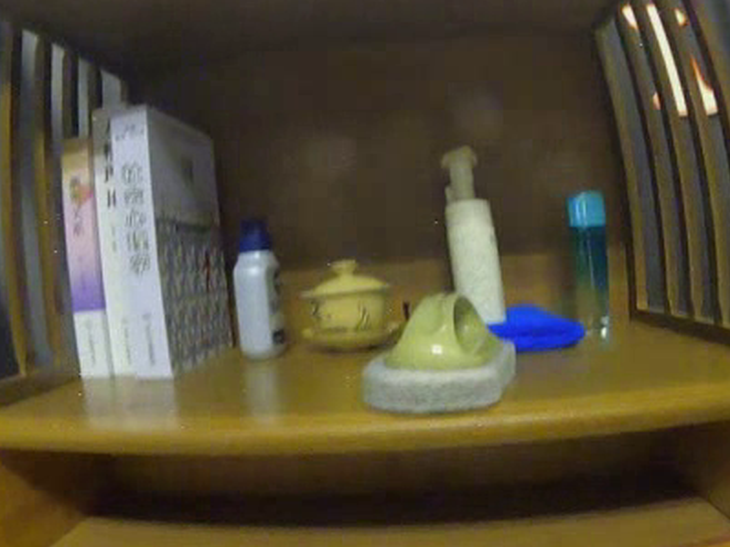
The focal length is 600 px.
A string stretched from the spot at pixel (141, 434) to the spot at pixel (441, 546) would measure 8.4 in.
The spot at pixel (289, 438) lies at roughly 11.0 in from the camera.
As for the spot at pixel (694, 63) and the spot at pixel (639, 310), the farther away is the spot at pixel (639, 310).
